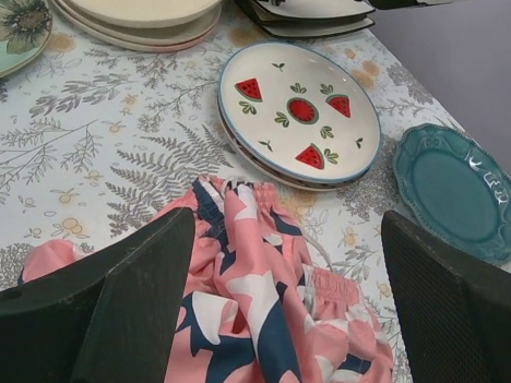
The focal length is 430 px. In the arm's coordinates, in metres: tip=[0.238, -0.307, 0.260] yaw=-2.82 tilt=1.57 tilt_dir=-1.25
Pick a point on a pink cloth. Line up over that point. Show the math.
Pink cloth: pixel (281, 344)
Where the gripper would land: (193, 333)
Gap right in the image ≈ 0.054 m
Gap up in the image ≈ 0.001 m
Image right, in the arm's axes = (cos(yaw), sin(yaw)) = (cos(-2.82), sin(-2.82)) = (-0.949, -0.316)
Image up, in the arm's axes = (-sin(yaw), cos(yaw)) = (0.316, -0.949)
Move = gap right × image right + gap up × image up = 0.054 × (-0.949, -0.316) + 0.001 × (0.316, -0.949) = (-0.051, -0.018) m
Target = tip + move = (0.238, -0.307) + (-0.051, -0.018) = (0.187, -0.325) m
Distance to move = √((-0.051)² + (-0.018)²) = 0.054 m
Lined up to begin with (within 0.02 m)? 0.054 ≥ 0.02, so no
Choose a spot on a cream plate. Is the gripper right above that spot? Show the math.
Cream plate: pixel (293, 108)
Where the gripper would land: (193, 333)
Gap right in the image ≈ 0.094 m
Gap up in the image ≈ 0.298 m
Image right, in the arm's axes = (cos(yaw), sin(yaw)) = (cos(-2.82), sin(-2.82)) = (-0.949, -0.316)
Image up, in the arm's axes = (-sin(yaw), cos(yaw)) = (0.316, -0.949)
Move = gap right × image right + gap up × image up = 0.094 × (-0.949, -0.316) + 0.298 × (0.316, -0.949) = (0.005, -0.313) m
Target = tip + move = (0.238, -0.307) + (0.005, -0.313) = (0.243, -0.620) m
Distance to move = √(0.005² + (-0.313)²) = 0.313 m
Lined up (within 0.02 m)? 0.313 ≥ 0.02, so no
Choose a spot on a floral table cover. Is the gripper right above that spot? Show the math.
Floral table cover: pixel (76, 146)
Where the gripper would land: (193, 333)
Gap right in the image ≈ -0.113 m
Gap up in the image ≈ 0.183 m
Image right, in the arm's axes = (cos(yaw), sin(yaw)) = (cos(-2.82), sin(-2.82)) = (-0.949, -0.316)
Image up, in the arm's axes = (-sin(yaw), cos(yaw)) = (0.316, -0.949)
Move = gap right × image right + gap up × image up = -0.113 × (-0.949, -0.316) + 0.183 × (0.316, -0.949) = (0.165, -0.138) m
Target = tip + move = (0.238, -0.307) + (0.165, -0.138) = (0.403, -0.445) m
Distance to move = √(0.165² + (-0.138)²) = 0.215 m
Lined up (within 0.02 m)? 0.215 ≥ 0.02, so no
